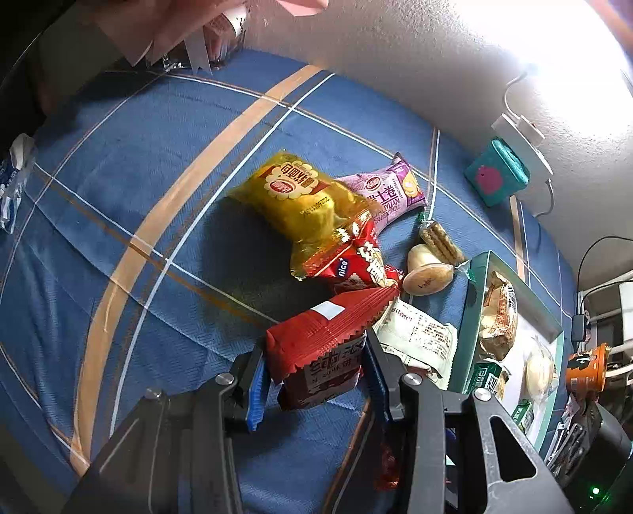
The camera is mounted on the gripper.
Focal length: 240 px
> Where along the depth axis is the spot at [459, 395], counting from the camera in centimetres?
7 cm
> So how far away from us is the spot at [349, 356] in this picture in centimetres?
10 cm
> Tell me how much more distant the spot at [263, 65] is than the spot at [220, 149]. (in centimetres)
6 cm
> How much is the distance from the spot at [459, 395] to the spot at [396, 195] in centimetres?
18 cm
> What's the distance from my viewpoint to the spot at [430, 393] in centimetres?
7 cm
